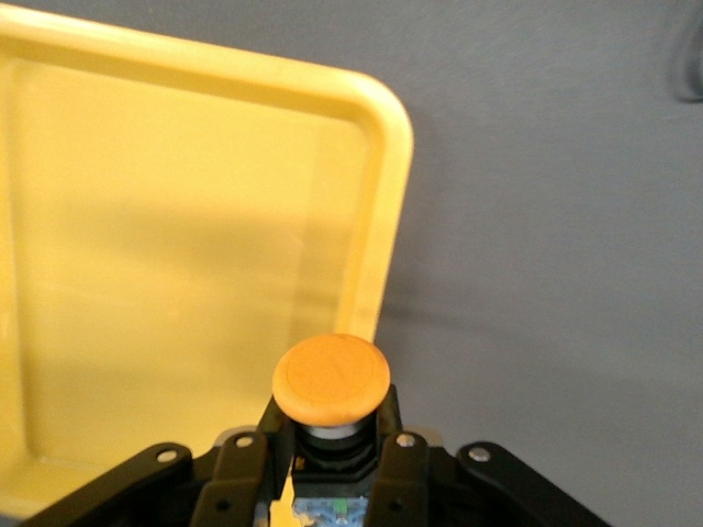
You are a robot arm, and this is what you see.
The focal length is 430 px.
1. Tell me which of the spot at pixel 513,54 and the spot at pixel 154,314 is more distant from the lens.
the spot at pixel 154,314
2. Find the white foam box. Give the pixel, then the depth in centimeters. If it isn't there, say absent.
absent
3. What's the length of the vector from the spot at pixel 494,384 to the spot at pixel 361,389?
about 19.0 cm
